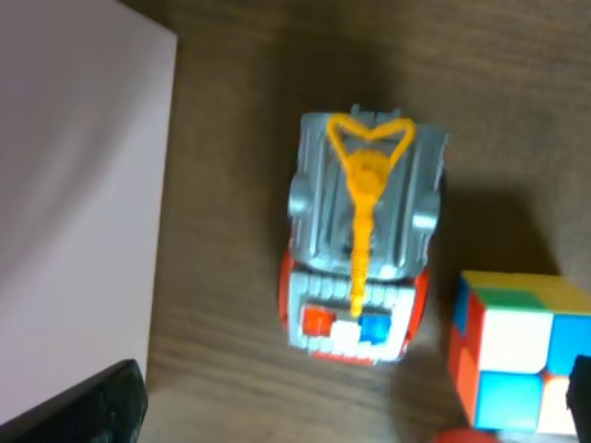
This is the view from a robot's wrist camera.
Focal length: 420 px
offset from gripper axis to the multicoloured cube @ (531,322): 6.7 centimetres right and 2.2 centimetres down
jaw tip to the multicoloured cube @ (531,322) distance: 8.8 centimetres
